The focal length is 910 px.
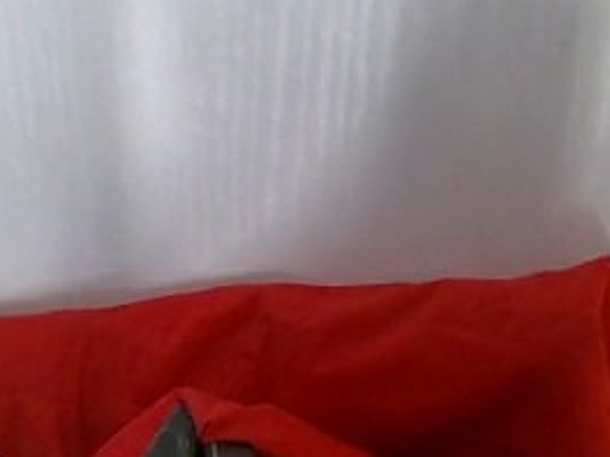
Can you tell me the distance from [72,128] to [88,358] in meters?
0.050

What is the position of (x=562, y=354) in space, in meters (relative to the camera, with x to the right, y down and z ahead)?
(0.041, 0.020, 0.147)

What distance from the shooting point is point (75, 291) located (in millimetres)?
196

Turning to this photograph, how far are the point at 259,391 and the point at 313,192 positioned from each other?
0.040 meters

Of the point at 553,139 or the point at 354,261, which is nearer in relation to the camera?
the point at 553,139

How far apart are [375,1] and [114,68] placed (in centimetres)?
5.3

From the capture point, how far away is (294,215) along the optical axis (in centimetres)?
16.8

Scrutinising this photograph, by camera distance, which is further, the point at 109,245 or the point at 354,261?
the point at 109,245

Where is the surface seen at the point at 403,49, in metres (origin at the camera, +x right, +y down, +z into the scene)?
(0.015, -0.028, 0.151)

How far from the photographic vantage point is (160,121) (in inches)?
6.80

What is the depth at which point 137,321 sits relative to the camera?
0.610 feet

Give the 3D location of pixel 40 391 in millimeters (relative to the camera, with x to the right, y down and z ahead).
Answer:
(-60, 37, 197)

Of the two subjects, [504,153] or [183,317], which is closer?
[504,153]

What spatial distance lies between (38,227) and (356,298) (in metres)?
0.074

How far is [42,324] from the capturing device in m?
0.197

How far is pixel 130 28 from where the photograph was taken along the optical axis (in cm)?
16.9

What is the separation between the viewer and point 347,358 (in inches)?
6.48

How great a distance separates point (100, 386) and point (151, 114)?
0.061 meters

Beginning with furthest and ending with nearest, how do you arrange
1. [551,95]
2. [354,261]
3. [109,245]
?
[109,245] > [354,261] > [551,95]

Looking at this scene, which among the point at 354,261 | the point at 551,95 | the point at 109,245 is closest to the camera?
the point at 551,95

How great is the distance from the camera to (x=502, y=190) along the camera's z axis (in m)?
0.152

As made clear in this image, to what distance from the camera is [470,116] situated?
15.0 centimetres

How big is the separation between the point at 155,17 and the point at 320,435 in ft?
0.267
